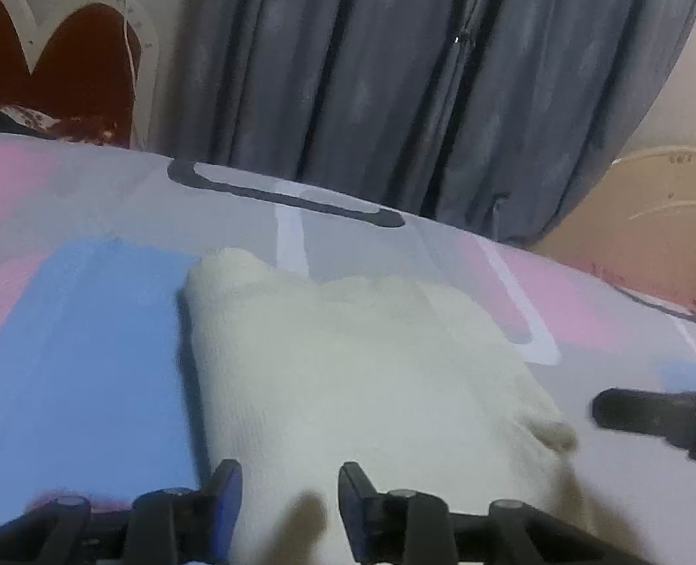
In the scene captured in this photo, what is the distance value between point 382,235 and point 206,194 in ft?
0.54

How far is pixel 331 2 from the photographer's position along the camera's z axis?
3.534ft

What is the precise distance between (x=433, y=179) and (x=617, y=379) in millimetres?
1055

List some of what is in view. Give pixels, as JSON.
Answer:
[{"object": "cream knit garment", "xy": [356, 372]}]

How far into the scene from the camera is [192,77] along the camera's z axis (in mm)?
1146

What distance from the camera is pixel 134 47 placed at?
1110 mm

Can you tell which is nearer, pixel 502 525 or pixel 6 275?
pixel 502 525

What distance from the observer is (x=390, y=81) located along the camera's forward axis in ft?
4.05

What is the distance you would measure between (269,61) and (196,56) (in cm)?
19.3

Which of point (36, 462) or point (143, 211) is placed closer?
point (36, 462)

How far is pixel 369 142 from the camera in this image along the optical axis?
4.300 ft

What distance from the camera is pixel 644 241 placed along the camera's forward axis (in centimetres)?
151.6

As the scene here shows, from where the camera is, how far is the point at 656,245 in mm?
1526

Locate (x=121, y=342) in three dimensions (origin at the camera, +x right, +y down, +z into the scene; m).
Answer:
(-0.118, 0.029, 0.232)

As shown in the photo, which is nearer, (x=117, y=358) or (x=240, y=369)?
(x=240, y=369)

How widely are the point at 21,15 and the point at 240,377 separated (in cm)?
143.2

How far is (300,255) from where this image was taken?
0.37m

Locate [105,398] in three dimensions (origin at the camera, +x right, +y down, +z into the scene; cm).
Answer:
(-11.2, 5.1, 19.9)
